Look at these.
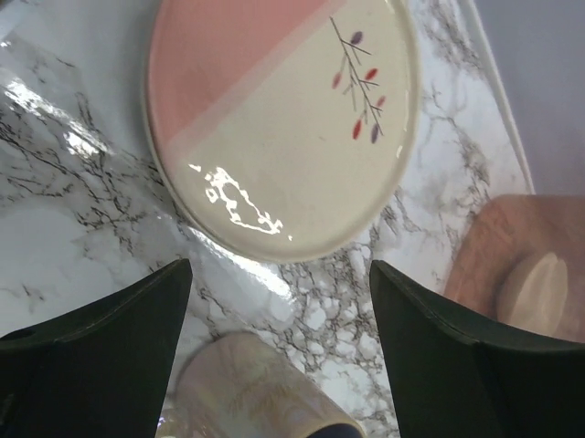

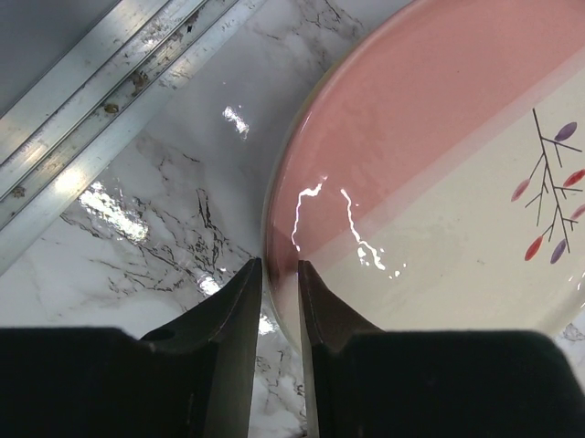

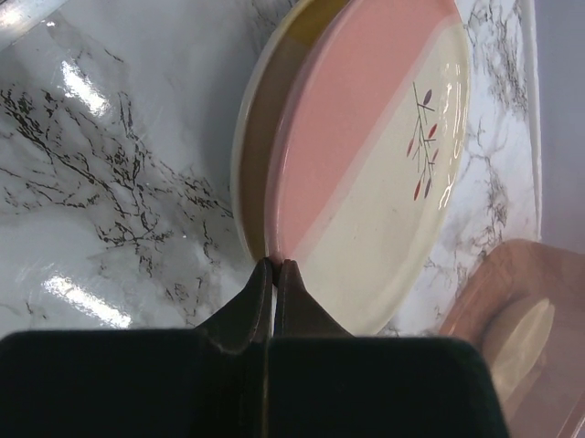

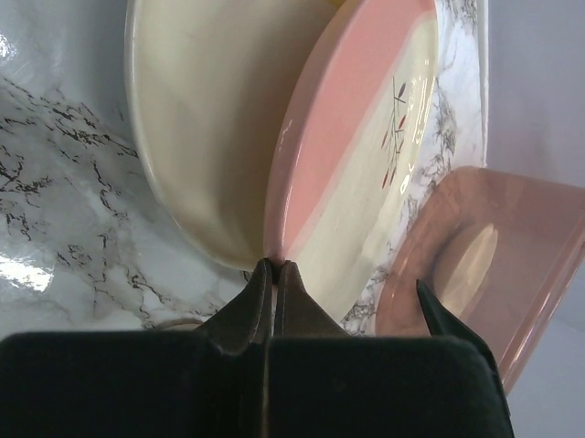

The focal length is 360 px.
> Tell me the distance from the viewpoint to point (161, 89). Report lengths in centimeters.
Point (161, 89) sits about 15.3 cm away.
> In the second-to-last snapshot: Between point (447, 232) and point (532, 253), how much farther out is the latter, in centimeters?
Depth difference is 9.4 cm.
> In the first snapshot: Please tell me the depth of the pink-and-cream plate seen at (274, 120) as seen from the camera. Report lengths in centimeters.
The depth is 22.4 cm.
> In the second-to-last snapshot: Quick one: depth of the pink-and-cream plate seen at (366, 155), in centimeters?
The depth is 20.1 cm.
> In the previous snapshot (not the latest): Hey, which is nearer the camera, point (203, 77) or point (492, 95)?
That would be point (203, 77).
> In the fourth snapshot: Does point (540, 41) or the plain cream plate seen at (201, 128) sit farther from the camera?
Probably point (540, 41).
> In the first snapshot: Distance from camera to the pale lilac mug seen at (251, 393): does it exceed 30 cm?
No.
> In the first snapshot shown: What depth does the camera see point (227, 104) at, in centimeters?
Roughly 20.7 cm from the viewpoint.
